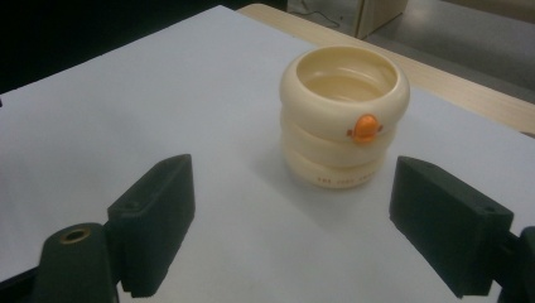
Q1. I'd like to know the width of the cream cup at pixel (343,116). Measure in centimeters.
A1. 9.5 centimeters

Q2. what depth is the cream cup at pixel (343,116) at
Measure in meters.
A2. 0.194 meters

